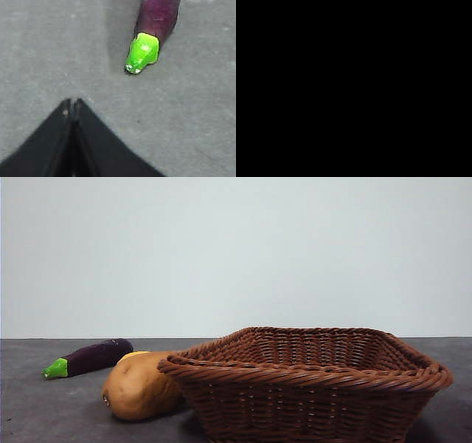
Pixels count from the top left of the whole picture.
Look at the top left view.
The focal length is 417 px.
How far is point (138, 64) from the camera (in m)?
0.318
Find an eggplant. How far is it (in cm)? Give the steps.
Pixel: (158, 12)
Opposite edges: (138, 13), (176, 21)
Size in pixels = √((176 − 138)² + (21 − 13)²) = 39 px
Actual size ≈ 3.3 cm
Distance = focal length × actual size / size in pixels = 417 × 3.3 / 39 = 35.3 cm
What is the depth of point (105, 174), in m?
0.085
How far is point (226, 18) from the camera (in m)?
0.401
